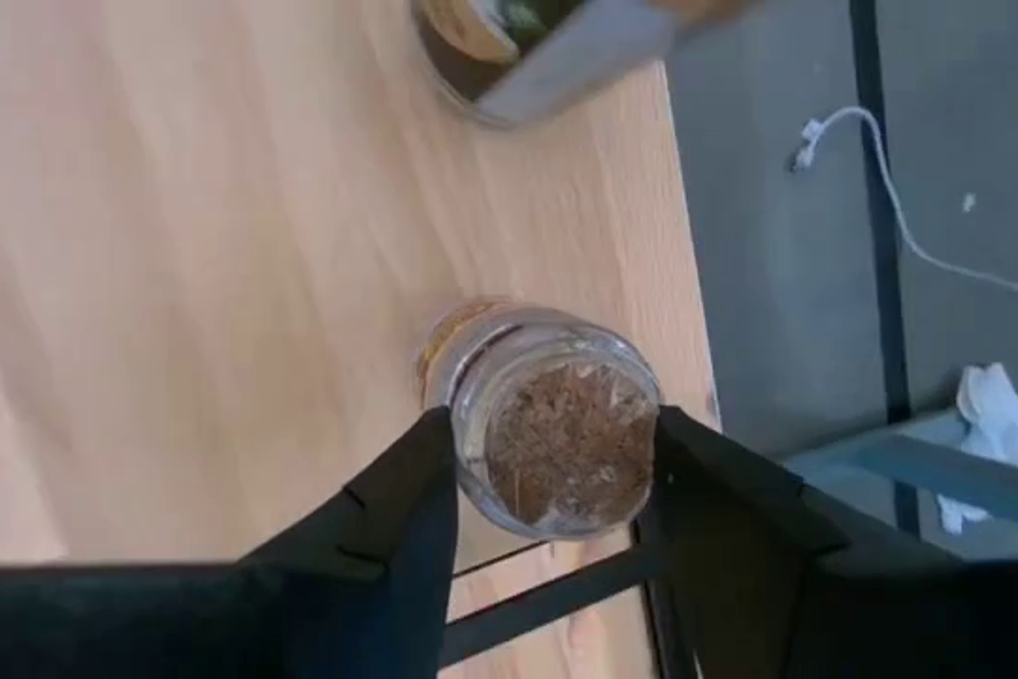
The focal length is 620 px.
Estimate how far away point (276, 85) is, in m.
0.160
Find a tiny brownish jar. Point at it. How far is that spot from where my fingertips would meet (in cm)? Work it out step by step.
Where the fingertips would meet: pixel (552, 442), depth: about 10.9 cm
Tiny brownish jar: pixel (541, 380), depth: about 10.0 cm
Forward = object depth - fingertip depth = 10.0 - 10.9 = -0.9 cm
Right of the fingertips: about -0.2 cm
Down from the fingertips: about -1.2 cm
Total distance = sqrt(forward^2 + right^2 + down^2) = sqrt((-0.9)^2 + (-0.2)^2 + (-1.2)^2) = 1.5 cm
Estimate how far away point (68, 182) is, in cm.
14.8
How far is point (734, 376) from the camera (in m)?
1.231
